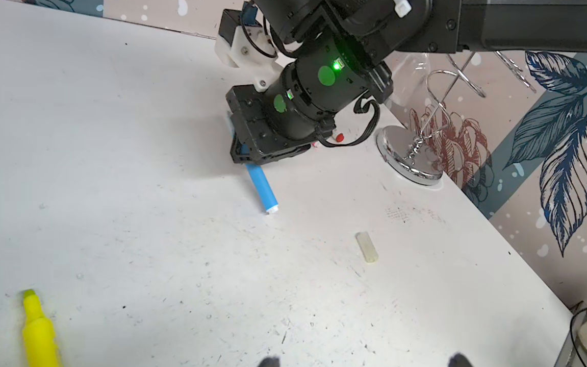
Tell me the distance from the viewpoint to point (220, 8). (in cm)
approximately 67.1 cm
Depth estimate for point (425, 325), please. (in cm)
approximately 39.0 cm
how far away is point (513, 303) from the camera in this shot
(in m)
approximately 0.479 m
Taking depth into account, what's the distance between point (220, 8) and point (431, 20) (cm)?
approximately 54.7 cm
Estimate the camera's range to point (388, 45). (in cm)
approximately 23.1 cm
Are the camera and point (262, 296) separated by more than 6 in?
yes
